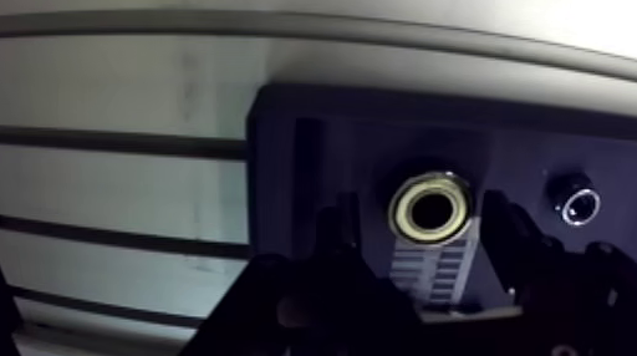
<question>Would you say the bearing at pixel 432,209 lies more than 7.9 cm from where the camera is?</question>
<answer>Yes.</answer>
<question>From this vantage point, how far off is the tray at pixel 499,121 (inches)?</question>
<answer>5.9 in from the camera.</answer>
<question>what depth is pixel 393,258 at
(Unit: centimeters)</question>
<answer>It's 20.0 cm away.</answer>
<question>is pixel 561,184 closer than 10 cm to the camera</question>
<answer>No.</answer>
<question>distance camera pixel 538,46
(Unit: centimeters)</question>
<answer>That's 16.6 cm.</answer>
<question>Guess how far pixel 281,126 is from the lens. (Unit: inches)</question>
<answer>Pixel 281,126 sits about 5.8 in away.</answer>
